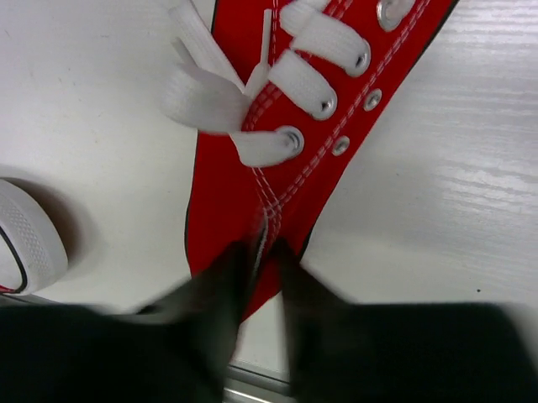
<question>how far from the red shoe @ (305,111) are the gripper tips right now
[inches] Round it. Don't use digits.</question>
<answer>Three inches.</answer>
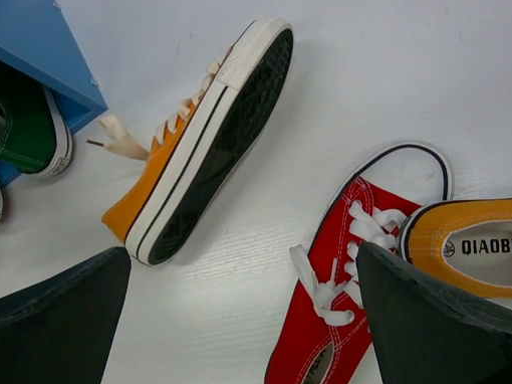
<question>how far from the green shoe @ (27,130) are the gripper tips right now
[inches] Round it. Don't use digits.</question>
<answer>Fourteen inches.</answer>
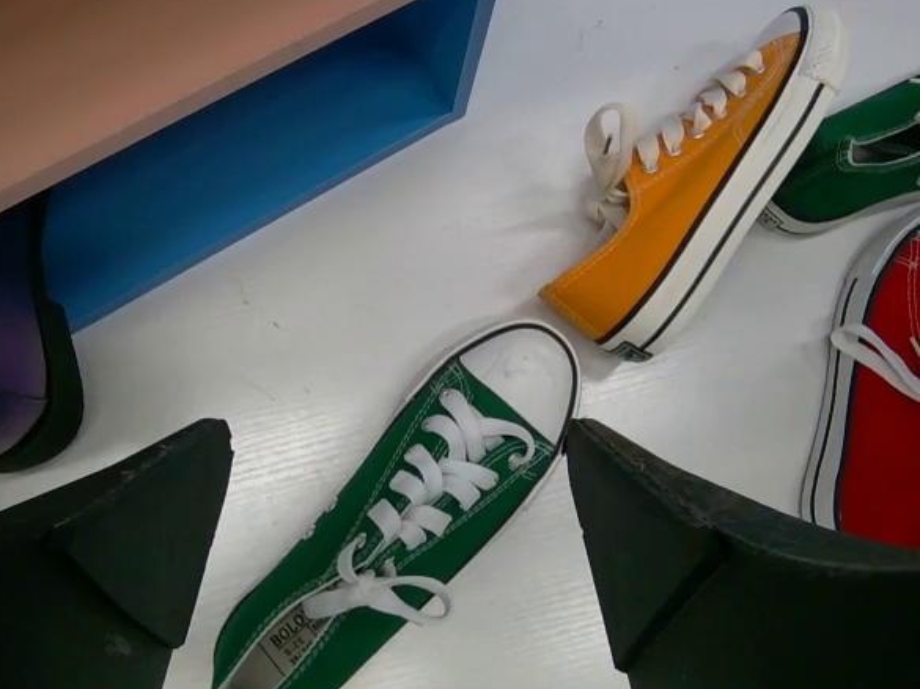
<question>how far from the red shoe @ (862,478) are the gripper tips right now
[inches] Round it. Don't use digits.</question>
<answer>Thirteen inches.</answer>
